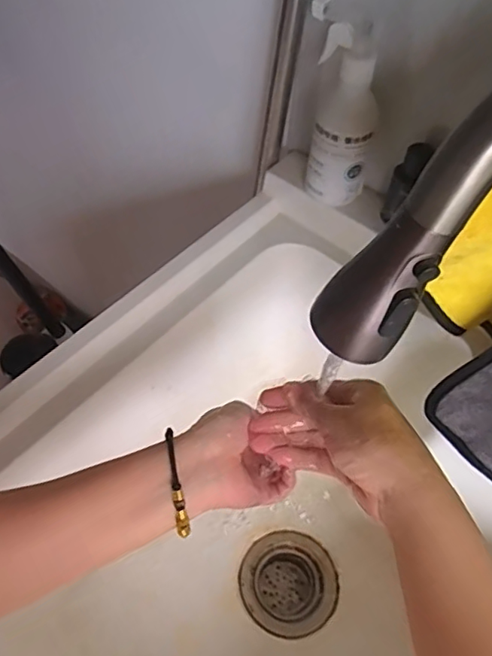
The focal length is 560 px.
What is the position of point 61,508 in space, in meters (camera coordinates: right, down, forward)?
(-0.115, 0.112, 0.346)

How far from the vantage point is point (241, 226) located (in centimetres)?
63.0

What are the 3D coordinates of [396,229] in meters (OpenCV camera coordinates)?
(0.069, -0.045, 0.260)

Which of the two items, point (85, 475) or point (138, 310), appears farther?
point (138, 310)

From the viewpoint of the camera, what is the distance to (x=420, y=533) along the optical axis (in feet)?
0.974

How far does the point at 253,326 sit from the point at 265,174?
177mm

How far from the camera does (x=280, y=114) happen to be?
622 mm

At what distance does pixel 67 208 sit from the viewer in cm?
183.5

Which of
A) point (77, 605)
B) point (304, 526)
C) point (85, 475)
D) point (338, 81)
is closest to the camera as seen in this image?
point (85, 475)

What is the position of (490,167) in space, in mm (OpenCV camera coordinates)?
(98, -64, 226)

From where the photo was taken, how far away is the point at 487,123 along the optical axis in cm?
21.7

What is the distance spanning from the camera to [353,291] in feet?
0.950

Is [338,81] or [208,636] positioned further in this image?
[208,636]

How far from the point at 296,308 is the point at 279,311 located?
0.023 m

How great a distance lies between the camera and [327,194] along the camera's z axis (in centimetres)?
58.8

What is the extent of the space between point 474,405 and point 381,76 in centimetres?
30.2

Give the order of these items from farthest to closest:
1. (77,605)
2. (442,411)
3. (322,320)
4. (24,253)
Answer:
1. (24,253)
2. (77,605)
3. (442,411)
4. (322,320)

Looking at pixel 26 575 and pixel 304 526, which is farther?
pixel 304 526

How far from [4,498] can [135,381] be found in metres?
0.213

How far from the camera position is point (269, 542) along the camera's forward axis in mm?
659

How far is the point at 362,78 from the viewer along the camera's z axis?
1.667 ft

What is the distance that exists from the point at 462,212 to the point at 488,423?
215 millimetres
